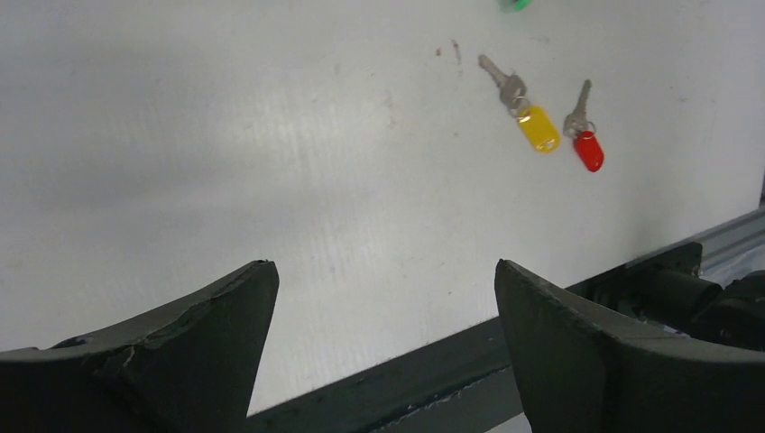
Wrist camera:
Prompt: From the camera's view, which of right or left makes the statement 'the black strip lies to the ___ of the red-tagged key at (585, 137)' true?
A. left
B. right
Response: A

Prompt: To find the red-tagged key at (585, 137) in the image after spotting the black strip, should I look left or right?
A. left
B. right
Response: B

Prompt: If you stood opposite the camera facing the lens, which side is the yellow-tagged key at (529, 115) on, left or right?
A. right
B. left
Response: B

